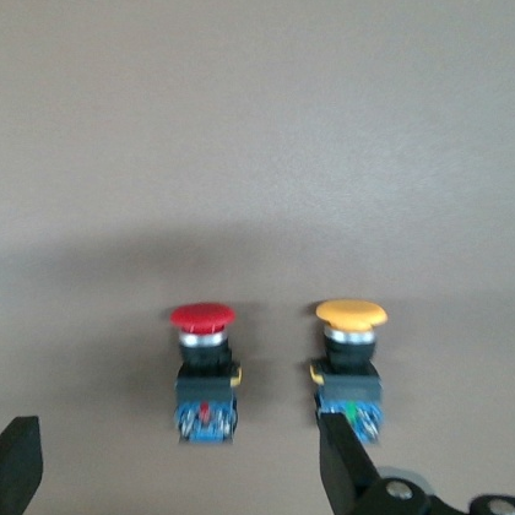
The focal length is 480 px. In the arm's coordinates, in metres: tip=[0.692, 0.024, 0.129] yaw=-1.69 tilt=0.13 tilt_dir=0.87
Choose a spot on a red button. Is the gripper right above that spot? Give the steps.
Red button: pixel (205, 369)
Spot straight below the gripper: (211, 347)
Error right in the image ≈ -0.004 m
Error up in the image ≈ -0.015 m
Image right, in the arm's axes = (cos(yaw), sin(yaw)) = (cos(-1.69), sin(-1.69)) = (-0.119, -0.993)
Image up, in the arm's axes = (-sin(yaw), cos(yaw)) = (0.993, -0.119)
Move = error right · image right + error up · image up = -0.004 · (-0.119, -0.993) + (-0.015) · (0.993, -0.119) = (-0.014, 0.006) m
Goal = tip + move = (0.692, 0.024) + (-0.014, 0.006) = (0.678, 0.030) m
Length of the move = √((-0.014)² + 0.006²) = 0.015 m
Lined up (within 0.02 m)? 0.015 < 0.02, so yes
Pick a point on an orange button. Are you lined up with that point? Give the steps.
Orange button: pixel (352, 364)
Spot straight below the gripper: (211, 347)
Error right in the image ≈ 0.078 m
Error up in the image ≈ -0.010 m
Image right, in the arm's axes = (cos(yaw), sin(yaw)) = (cos(-1.69), sin(-1.69)) = (-0.119, -0.993)
Image up, in the arm's axes = (-sin(yaw), cos(yaw)) = (0.993, -0.119)
Move = error right · image right + error up · image up = 0.078 · (-0.119, -0.993) + (-0.010) · (0.993, -0.119) = (-0.019, -0.076) m
Goal = tip + move = (0.692, 0.024) + (-0.019, -0.076) = (0.673, -0.052) m
Length of the move = √((-0.019)² + (-0.076)²) = 0.078 m
Lined up (within 0.02 m)? 0.078 ≥ 0.02, so no
